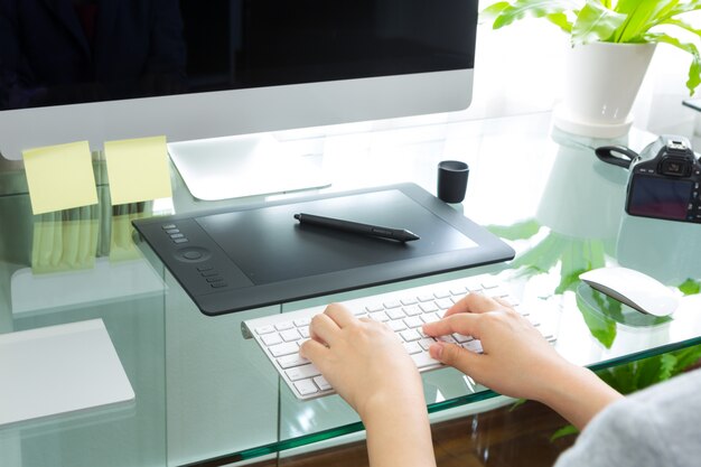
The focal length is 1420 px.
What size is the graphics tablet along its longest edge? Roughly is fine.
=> 0.4 m
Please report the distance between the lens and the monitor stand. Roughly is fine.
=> 1.6 m
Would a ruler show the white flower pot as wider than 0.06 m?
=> yes
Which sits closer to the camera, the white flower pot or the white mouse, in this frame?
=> the white mouse
